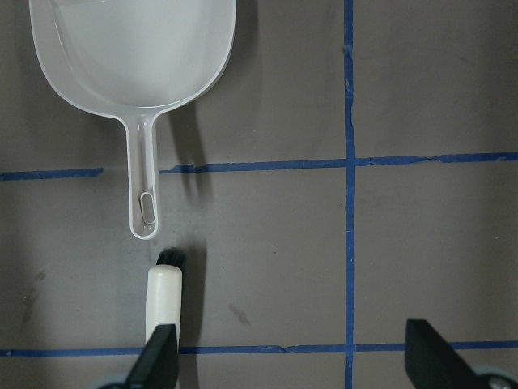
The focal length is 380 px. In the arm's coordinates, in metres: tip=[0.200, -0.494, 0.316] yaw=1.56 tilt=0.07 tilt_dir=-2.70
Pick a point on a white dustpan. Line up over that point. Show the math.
White dustpan: pixel (128, 61)
Going straight down, the gripper lands at: (279, 229)
Gap right in the picture ≈ -0.180 m
Gap up in the picture ≈ 0.210 m
Picture right, in the arm's axes = (cos(yaw), sin(yaw)) = (cos(1.56), sin(1.56)) = (0.011, 1.000)
Picture up, in the arm's axes = (-sin(yaw), cos(yaw)) = (-1.000, 0.011)
Move = gap right × picture right + gap up × picture up = -0.180 × (0.011, 1.000) + 0.210 × (-1.000, 0.011) = (-0.212, -0.178) m
New position = tip + move = (0.200, -0.494) + (-0.212, -0.178) = (-0.012, -0.672) m
Length of the move = √((-0.212)² + (-0.178)²) = 0.277 m
Lined up already (within 0.02 m)? 0.277 ≥ 0.02, so no
